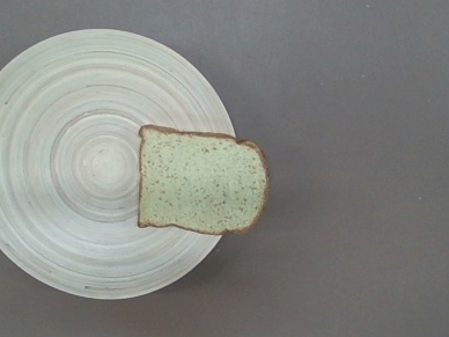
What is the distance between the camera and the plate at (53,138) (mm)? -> It's 507 millimeters away.
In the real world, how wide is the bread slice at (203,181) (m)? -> Maybe 0.141 meters.
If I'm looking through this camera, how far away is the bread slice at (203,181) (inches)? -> Depth: 19.0 inches.
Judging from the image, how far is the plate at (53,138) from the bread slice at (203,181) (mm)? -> Roughly 176 millimeters.
